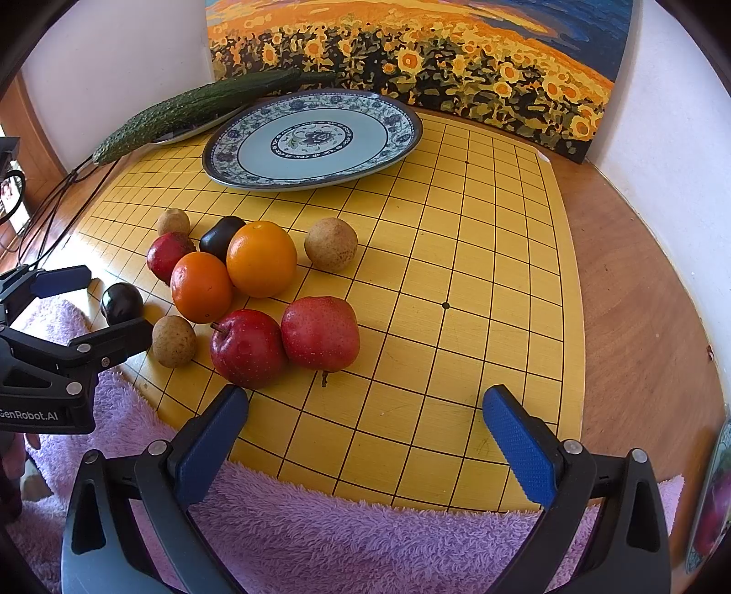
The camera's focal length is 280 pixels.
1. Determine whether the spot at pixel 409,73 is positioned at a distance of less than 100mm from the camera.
No.
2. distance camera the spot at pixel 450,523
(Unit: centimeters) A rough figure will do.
8cm.
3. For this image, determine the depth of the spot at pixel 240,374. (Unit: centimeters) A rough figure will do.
9cm.
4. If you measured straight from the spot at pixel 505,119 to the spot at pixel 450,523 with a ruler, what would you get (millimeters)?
338mm.
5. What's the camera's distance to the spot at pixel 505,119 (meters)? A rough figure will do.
0.23m.
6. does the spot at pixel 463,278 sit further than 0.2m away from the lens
No.
